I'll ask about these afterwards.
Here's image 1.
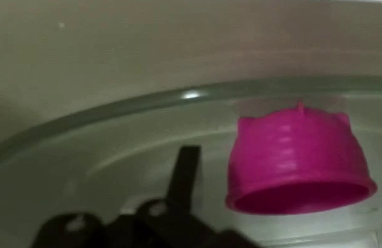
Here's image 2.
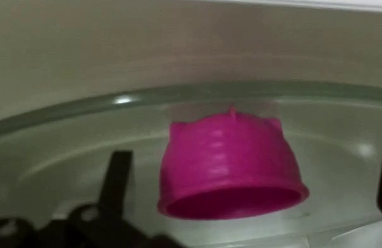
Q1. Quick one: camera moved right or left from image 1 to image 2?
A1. right

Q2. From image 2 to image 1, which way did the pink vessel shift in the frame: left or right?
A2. right

